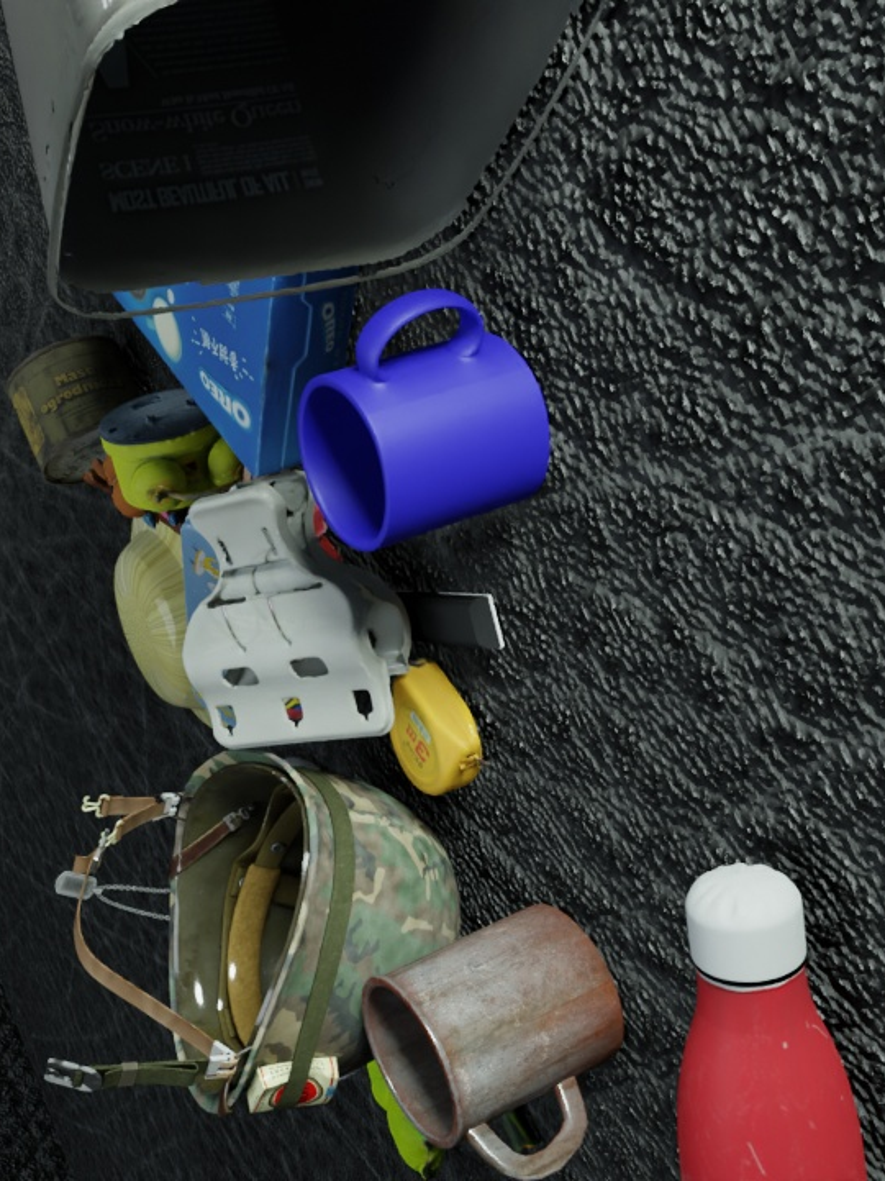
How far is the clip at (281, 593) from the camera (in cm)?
81.8
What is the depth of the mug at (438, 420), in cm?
66.2
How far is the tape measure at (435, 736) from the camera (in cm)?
81.0
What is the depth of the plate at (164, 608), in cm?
116.4
